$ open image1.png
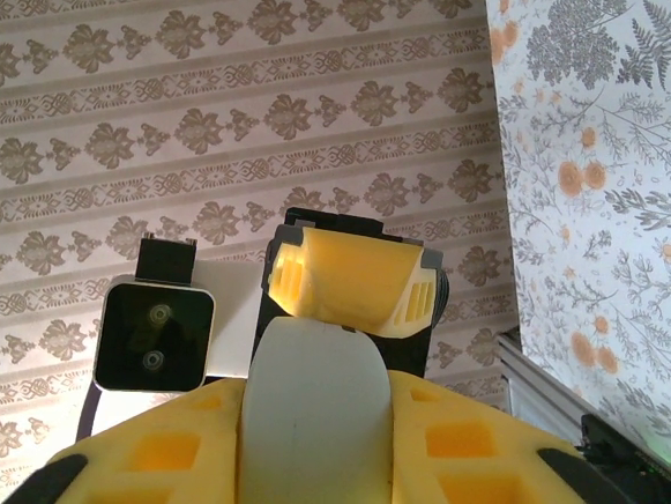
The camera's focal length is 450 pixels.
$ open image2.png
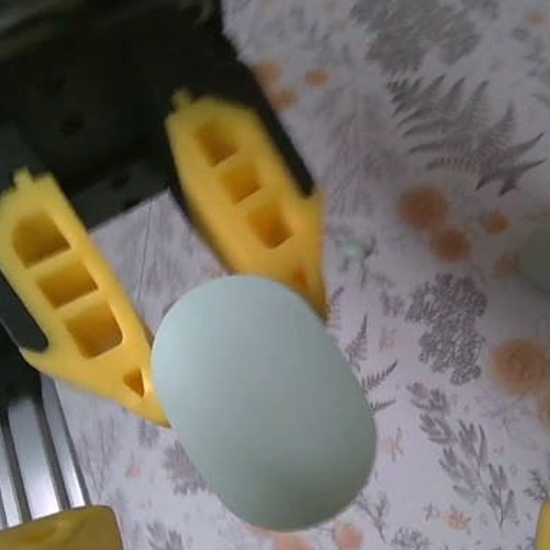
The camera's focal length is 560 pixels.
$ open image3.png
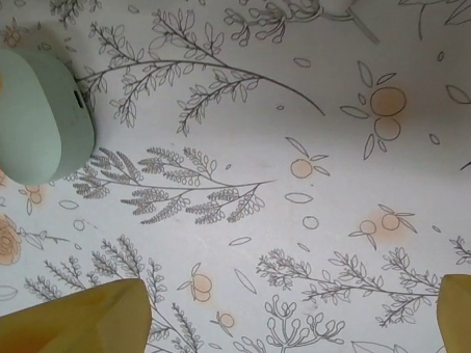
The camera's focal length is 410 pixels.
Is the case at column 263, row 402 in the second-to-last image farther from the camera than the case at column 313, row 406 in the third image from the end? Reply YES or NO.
YES
